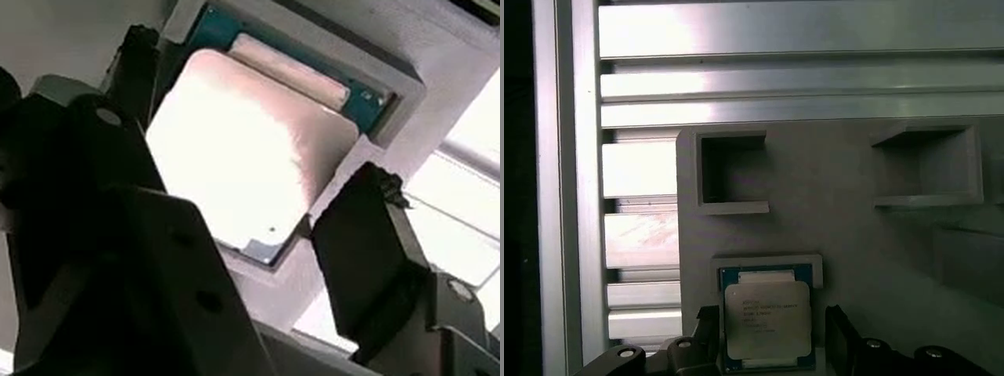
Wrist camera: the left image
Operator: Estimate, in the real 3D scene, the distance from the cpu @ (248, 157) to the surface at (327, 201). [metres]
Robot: 0.030
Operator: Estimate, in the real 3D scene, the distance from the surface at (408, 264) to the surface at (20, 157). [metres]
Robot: 0.070
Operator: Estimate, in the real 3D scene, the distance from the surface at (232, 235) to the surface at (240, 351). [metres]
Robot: 0.093
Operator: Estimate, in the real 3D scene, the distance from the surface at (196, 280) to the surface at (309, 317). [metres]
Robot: 0.132
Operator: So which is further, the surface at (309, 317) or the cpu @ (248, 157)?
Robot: surface at (309, 317)
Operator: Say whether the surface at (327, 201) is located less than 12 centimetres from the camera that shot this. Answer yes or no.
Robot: no
